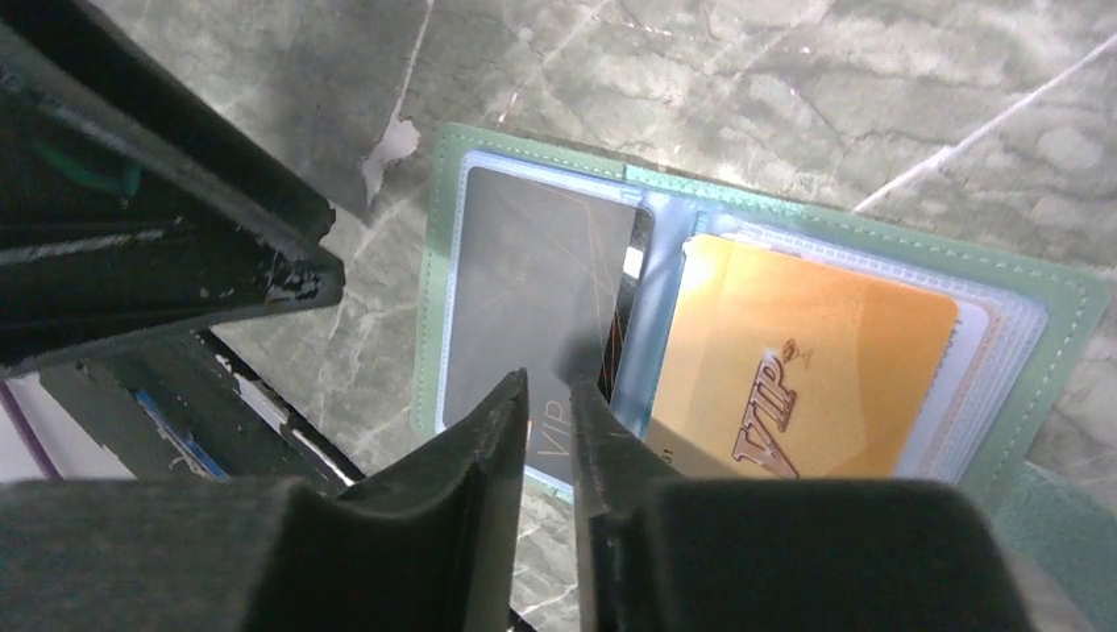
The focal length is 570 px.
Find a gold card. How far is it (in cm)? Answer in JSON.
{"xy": [808, 341], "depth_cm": 13.4}
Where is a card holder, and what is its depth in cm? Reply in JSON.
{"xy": [1029, 303], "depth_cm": 11.7}
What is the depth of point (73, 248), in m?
0.113
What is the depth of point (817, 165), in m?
0.128
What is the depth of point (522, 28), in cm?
15.2
